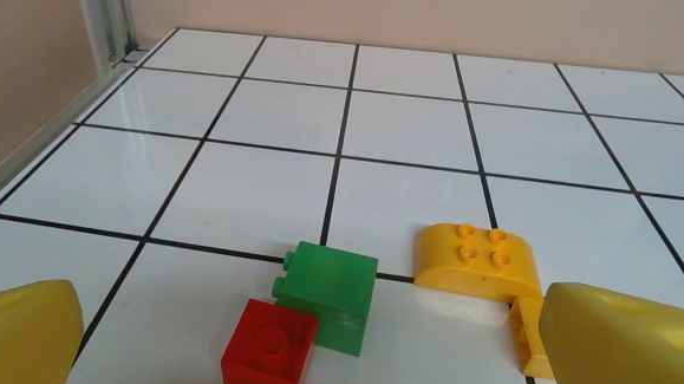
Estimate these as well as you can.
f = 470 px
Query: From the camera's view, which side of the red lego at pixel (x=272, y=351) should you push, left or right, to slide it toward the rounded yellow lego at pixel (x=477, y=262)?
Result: left
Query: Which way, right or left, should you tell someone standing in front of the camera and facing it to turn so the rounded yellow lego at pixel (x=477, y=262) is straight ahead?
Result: left
